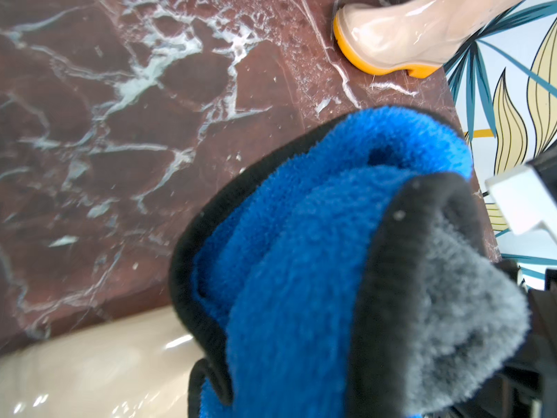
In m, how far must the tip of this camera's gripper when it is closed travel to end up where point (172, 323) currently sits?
0.142

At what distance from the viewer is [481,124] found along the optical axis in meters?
0.483

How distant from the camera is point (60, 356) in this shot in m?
0.167

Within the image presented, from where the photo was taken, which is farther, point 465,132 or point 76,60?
point 465,132

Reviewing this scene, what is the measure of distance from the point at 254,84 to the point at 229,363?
26.1 cm

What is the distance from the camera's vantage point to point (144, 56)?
21.5cm

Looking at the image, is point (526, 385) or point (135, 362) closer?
point (526, 385)

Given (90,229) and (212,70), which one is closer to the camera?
(90,229)

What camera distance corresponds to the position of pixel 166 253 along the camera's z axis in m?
0.202

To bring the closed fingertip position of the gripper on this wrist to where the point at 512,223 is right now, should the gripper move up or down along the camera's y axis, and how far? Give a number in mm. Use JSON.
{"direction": "up", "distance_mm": 43}

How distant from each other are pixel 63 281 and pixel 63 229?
0.034 m

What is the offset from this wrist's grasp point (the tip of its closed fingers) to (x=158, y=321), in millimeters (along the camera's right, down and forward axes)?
(-101, 34, 98)

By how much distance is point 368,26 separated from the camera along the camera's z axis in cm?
29.5

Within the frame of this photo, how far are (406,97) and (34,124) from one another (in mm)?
467

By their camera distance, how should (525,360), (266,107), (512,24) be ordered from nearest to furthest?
(525,360)
(266,107)
(512,24)

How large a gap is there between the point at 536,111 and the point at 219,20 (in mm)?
568

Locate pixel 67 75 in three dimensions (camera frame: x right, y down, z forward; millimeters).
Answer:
(-162, -97, 189)

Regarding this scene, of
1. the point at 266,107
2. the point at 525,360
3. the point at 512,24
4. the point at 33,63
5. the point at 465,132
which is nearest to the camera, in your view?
the point at 525,360

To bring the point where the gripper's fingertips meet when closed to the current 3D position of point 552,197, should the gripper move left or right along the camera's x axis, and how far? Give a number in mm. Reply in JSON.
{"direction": "right", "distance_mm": 128}

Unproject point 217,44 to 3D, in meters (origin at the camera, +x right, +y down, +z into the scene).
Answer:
(-0.063, -0.162, 0.248)

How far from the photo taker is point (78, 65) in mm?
193

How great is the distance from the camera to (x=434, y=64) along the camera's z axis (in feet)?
1.250

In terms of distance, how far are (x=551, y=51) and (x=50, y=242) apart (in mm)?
716

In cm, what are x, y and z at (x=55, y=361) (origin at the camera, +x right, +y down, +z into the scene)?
(-14.8, 9.5, 16.5)

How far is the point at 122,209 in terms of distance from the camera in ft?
0.633

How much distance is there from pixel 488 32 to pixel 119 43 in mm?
624

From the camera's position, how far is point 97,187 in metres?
0.188
